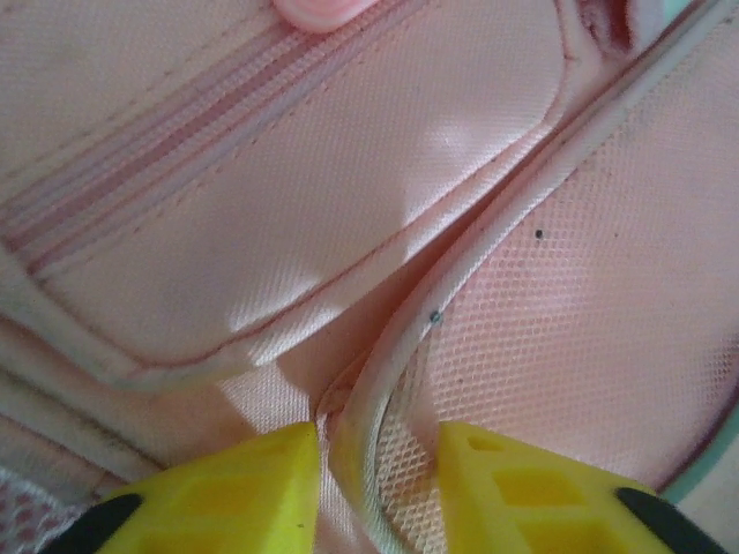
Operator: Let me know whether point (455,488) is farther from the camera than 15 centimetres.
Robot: No
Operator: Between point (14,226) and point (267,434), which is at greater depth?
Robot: point (267,434)
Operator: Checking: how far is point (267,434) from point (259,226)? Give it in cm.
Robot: 3.9
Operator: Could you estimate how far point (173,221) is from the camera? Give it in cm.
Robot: 7.2
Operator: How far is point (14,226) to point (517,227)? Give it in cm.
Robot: 8.7
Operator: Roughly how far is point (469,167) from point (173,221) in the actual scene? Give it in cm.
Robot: 5.5
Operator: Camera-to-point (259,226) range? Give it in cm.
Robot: 7.7
